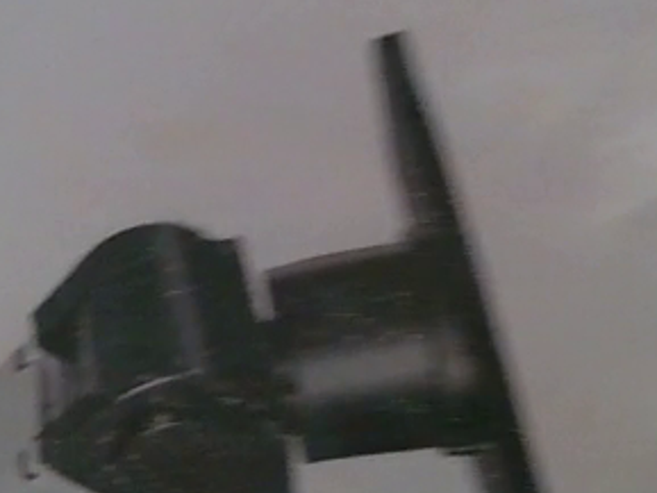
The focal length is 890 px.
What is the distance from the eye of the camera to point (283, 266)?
0.582 feet

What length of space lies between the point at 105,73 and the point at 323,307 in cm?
7.1

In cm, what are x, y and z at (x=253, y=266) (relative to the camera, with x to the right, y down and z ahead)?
(-1.5, 0.4, 18.0)

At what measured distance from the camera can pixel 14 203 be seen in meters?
0.196

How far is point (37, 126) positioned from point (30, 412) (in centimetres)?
6.3

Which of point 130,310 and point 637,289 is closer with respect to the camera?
point 637,289

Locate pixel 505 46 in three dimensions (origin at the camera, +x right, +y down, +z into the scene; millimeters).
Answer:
(34, -38, 169)

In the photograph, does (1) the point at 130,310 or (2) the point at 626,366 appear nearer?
(2) the point at 626,366

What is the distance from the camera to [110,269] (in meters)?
0.187

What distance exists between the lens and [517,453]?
0.530 ft

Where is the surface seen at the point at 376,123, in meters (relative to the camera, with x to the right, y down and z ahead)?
(0.009, -0.024, 0.175)

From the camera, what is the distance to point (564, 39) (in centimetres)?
16.6

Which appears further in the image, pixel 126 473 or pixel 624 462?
pixel 126 473

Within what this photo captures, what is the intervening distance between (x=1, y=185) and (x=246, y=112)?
60 mm

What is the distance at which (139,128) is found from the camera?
189 mm

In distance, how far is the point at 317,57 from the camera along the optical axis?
0.587 ft

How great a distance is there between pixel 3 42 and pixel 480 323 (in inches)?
4.86

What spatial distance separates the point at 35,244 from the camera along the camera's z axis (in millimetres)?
194

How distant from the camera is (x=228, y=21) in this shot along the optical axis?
0.185 meters

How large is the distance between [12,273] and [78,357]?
0.083 feet

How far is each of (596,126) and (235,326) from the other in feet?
0.259
